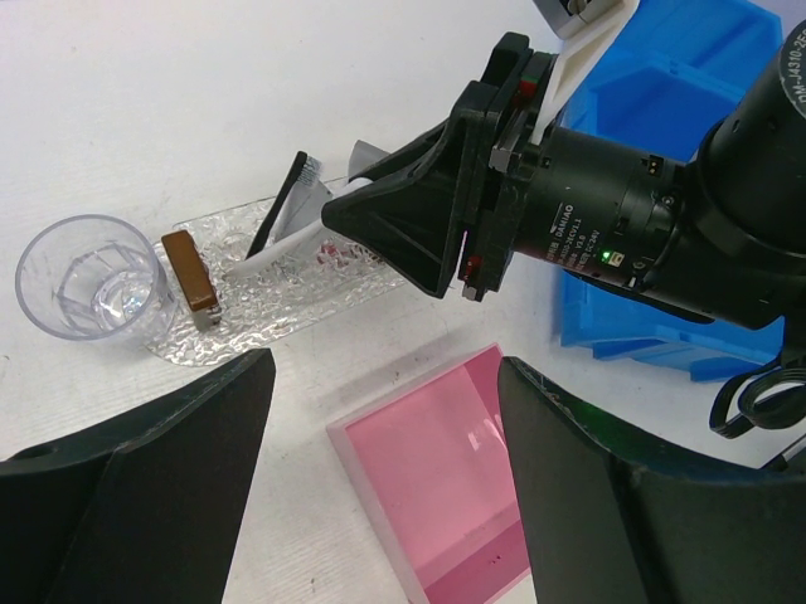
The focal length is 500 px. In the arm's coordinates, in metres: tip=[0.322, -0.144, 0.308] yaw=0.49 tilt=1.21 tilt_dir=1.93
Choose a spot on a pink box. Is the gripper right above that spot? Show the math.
Pink box: at (423, 456)
Where the gripper would land: (284, 424)
Error right in the image ≈ 0.124 m
Error up in the image ≈ -0.024 m
Image right, in the arm's axes = (cos(yaw), sin(yaw)) = (cos(0.49), sin(0.49)) = (0.882, 0.471)
Image up, in the arm's axes = (-sin(yaw), cos(yaw)) = (-0.471, 0.882)
Move = error right · image right + error up · image up = 0.124 · (0.882, 0.471) + (-0.024) · (-0.471, 0.882) = (0.121, 0.037) m
Target = tip + move = (0.322, -0.144) + (0.121, 0.037) = (0.443, -0.107) m
Length of the move = √(0.121² + 0.037²) = 0.127 m
Lined up (within 0.02 m)? 0.127 ≥ 0.02, so no
